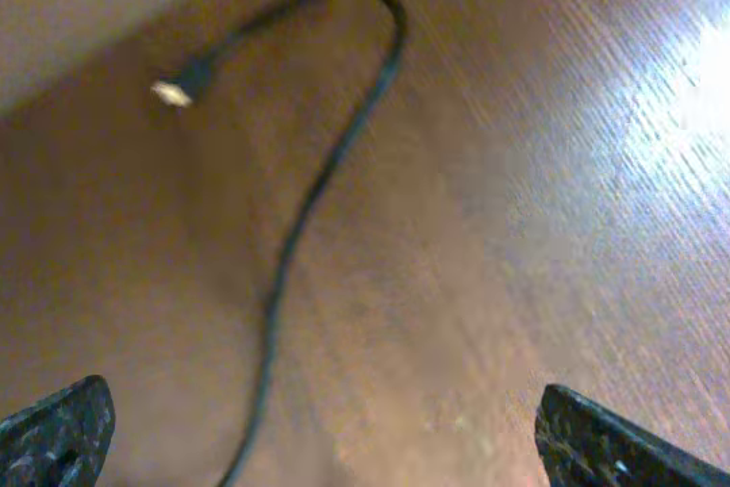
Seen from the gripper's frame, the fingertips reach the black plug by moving 8.3 centimeters left, 4.8 centimeters up and 17.7 centimeters forward.
